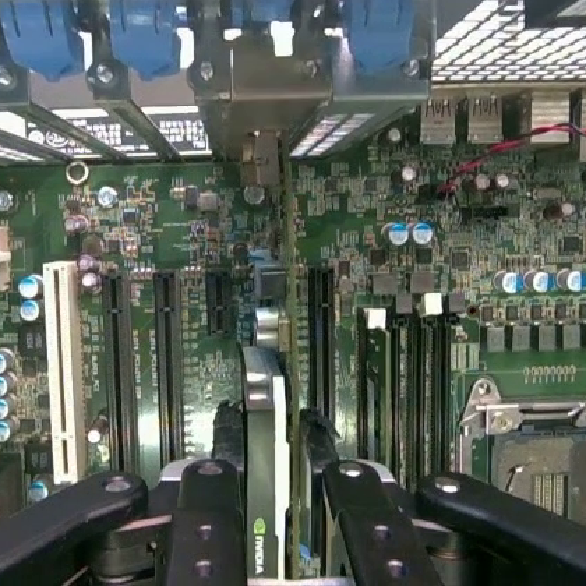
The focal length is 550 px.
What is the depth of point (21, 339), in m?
0.22
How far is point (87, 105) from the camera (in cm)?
11.9
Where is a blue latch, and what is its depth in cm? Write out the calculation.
Position in the image: (41, 34)
Edge pixels: (7, 45), (77, 30)
Span in the image = √((77 − 7)² + (45 − 30)²) = 72 px
Real span ≈ 1.2 cm
Distance from the camera = focal length × real span ÷ span in the image = 550 × 1.2 ÷ 72 = 9.2 cm
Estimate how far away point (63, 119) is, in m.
0.13
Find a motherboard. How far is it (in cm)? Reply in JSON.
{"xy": [175, 216], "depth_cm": 21.9}
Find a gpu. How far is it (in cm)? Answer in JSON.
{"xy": [267, 384], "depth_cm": 14.5}
